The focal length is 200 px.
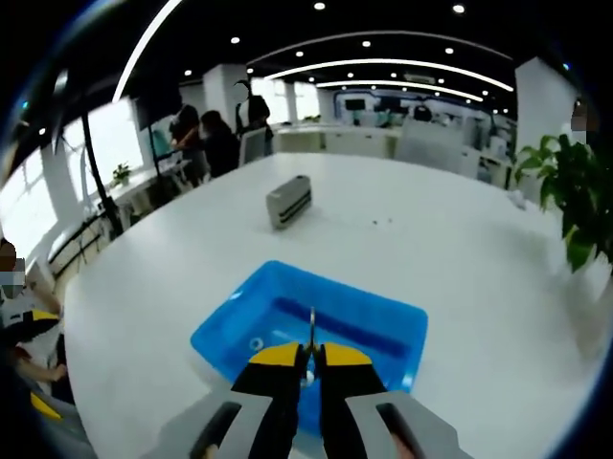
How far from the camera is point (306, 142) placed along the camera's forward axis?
3.069 metres

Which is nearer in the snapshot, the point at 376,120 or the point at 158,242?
the point at 158,242

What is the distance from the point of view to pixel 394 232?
0.333 m

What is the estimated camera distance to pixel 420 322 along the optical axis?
141mm

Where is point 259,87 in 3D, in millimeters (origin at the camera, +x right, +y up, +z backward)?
(-1153, 3566, -3508)

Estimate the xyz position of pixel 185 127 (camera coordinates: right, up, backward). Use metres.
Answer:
(-1.317, 1.231, -1.591)

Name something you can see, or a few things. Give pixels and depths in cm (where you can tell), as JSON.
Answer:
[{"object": "container", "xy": [364, 320], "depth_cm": 18.0}, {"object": "tweezers", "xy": [311, 331]}]

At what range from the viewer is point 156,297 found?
24.2 centimetres

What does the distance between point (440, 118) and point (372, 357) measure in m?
5.326

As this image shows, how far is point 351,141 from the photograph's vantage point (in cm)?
211.8

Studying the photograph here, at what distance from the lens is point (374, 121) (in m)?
4.004

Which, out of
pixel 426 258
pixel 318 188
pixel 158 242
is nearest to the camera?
pixel 426 258

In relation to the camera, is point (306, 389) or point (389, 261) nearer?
point (306, 389)

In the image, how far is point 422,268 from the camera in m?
0.256

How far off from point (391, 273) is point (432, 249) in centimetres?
9.9

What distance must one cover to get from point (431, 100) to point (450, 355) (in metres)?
5.346

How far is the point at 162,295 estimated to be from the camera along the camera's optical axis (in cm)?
24.8

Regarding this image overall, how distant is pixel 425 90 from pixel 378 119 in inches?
61.75
